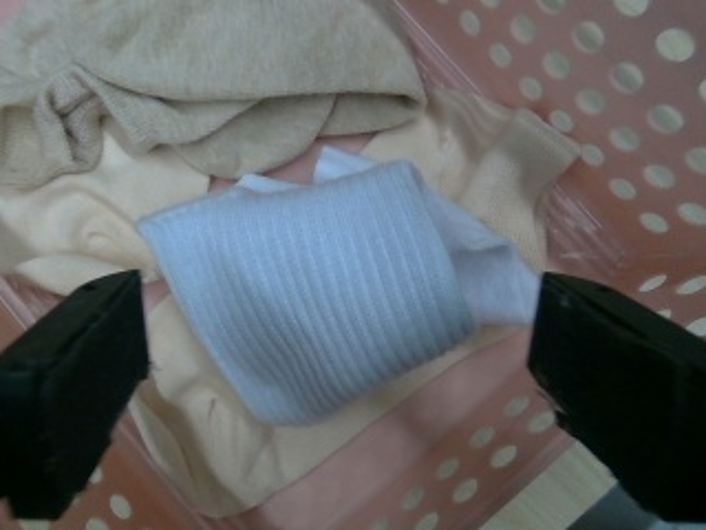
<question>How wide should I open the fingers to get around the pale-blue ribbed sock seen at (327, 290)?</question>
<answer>Maybe 5.3 cm.</answer>
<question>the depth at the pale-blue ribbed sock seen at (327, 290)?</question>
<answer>11.6 cm or so.</answer>
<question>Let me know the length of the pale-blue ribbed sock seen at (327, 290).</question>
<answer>8.6 cm, roughly.</answer>
